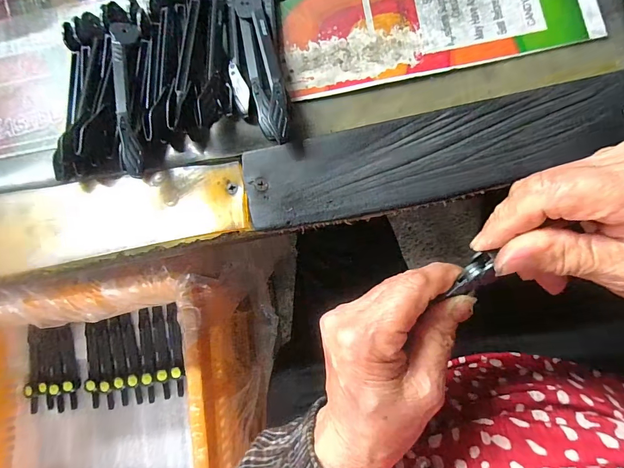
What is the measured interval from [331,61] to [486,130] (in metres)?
0.102

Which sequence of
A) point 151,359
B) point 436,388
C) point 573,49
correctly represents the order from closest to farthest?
point 436,388
point 573,49
point 151,359

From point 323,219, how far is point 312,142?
0.152 feet

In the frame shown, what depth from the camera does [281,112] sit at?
0.665 feet

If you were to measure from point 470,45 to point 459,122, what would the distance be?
0.180ft

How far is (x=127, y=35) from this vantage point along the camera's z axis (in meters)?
0.231

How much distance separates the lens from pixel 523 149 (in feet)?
0.657

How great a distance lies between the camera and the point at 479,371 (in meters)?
0.289

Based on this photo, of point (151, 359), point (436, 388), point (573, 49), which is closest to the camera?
point (436, 388)

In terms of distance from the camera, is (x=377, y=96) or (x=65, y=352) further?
(x=65, y=352)

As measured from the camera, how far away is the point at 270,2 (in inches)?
9.11

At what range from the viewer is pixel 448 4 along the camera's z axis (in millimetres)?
224

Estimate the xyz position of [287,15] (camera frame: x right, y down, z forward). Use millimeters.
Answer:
(-16, -142, 235)

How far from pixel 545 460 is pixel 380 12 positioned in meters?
0.288

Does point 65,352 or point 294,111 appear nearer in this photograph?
point 294,111

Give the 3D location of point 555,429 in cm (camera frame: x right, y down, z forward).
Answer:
(14.5, 11.6, 21.5)

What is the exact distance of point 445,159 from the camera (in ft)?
0.670

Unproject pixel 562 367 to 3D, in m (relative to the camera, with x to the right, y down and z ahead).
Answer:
(0.200, 0.106, 0.287)

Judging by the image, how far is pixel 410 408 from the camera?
0.175 metres

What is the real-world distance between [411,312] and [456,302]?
0.033 meters

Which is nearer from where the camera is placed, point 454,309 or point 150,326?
point 454,309

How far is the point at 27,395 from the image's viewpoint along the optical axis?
51.5 cm

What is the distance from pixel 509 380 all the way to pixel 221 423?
1.075ft
